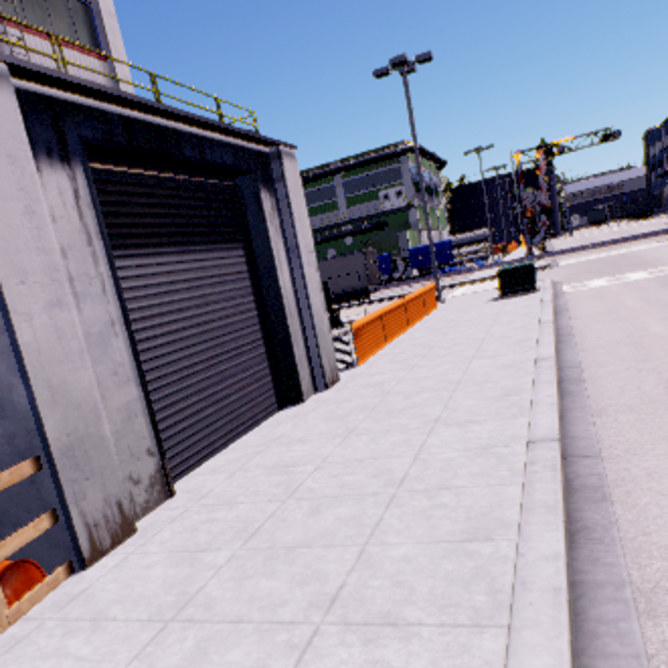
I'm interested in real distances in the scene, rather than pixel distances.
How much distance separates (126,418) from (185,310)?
2.65 metres

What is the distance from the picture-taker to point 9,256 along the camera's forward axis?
5.91m

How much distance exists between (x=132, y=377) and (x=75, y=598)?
9.65 feet

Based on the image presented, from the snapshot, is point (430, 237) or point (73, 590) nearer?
point (73, 590)

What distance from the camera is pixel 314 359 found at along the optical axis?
1350 centimetres

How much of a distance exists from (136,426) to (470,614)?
4.82m

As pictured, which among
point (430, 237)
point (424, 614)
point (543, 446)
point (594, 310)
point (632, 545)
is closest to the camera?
point (424, 614)

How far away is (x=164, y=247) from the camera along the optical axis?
947 cm

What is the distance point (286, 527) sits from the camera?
618 cm

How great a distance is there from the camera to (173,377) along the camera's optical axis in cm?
902

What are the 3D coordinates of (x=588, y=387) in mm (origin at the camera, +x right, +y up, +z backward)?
(3950, -918, -10597)

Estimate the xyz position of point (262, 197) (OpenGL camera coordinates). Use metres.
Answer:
(-1.39, 2.44, -12.47)

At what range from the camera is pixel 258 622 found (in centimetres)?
440

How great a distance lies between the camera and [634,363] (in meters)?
11.7

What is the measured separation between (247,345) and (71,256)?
15.6 ft

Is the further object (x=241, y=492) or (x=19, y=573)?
(x=241, y=492)

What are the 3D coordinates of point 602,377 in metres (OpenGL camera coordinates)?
(4.35, -0.79, -11.09)

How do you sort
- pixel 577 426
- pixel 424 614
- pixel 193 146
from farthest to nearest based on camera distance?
pixel 193 146 > pixel 577 426 > pixel 424 614

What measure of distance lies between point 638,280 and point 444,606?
23.3 meters

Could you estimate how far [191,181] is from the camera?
35.1ft

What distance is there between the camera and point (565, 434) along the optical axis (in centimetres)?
817

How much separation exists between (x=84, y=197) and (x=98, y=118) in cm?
116

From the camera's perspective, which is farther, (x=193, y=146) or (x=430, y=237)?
(x=430, y=237)
